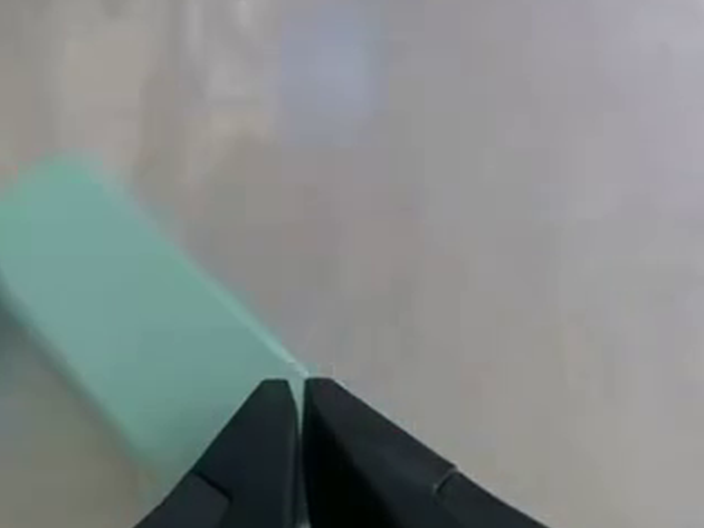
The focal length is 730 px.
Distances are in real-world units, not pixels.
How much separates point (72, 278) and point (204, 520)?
0.074m

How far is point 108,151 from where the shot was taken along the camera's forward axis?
0.169 m

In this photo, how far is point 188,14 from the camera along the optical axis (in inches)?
7.94

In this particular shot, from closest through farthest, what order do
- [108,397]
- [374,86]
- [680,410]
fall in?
[108,397] → [680,410] → [374,86]

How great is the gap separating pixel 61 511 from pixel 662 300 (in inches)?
4.63

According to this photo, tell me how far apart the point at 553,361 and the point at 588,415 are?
0.45 inches

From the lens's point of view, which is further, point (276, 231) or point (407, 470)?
point (276, 231)

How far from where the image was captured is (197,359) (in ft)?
0.381

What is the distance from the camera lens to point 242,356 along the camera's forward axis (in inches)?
4.58

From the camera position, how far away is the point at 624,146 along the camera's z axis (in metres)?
0.174

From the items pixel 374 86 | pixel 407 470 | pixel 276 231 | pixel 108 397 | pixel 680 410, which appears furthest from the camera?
pixel 374 86

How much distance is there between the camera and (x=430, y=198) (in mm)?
162

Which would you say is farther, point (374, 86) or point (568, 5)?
point (568, 5)

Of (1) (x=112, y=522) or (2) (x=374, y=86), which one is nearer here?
(1) (x=112, y=522)

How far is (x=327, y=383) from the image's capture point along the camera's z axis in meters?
0.104

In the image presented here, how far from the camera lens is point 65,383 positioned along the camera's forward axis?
131 mm

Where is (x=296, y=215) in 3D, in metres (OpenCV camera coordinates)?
(-0.013, -0.010, 0.158)

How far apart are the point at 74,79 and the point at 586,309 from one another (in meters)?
0.135

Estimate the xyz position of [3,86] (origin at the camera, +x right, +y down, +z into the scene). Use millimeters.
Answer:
(-92, -47, 183)

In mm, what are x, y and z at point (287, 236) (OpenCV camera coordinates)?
(-14, -6, 155)

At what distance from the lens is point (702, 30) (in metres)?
0.200
